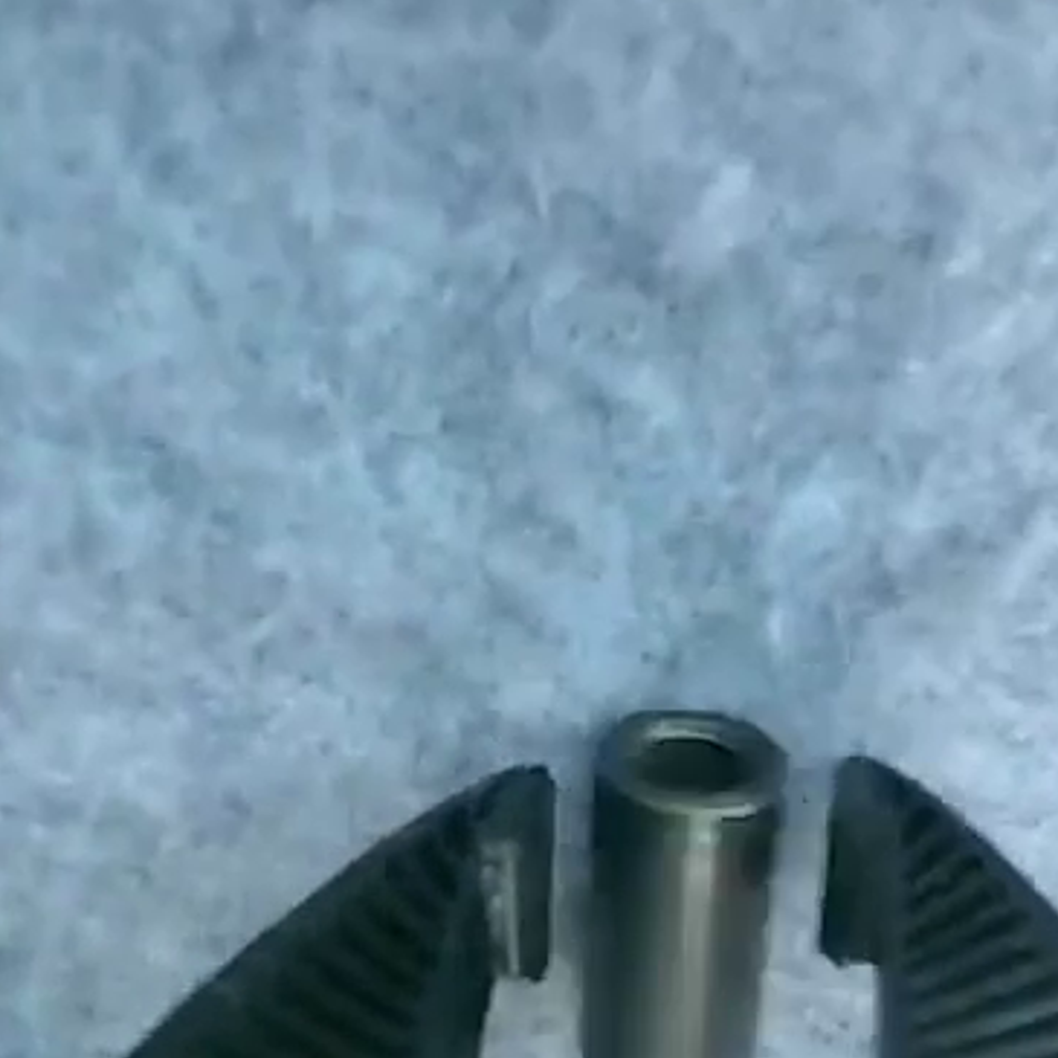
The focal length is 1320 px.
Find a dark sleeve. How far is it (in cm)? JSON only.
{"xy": [682, 937], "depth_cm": 10.8}
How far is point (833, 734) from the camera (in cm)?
12.1
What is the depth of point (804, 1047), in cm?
13.3
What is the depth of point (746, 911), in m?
0.110
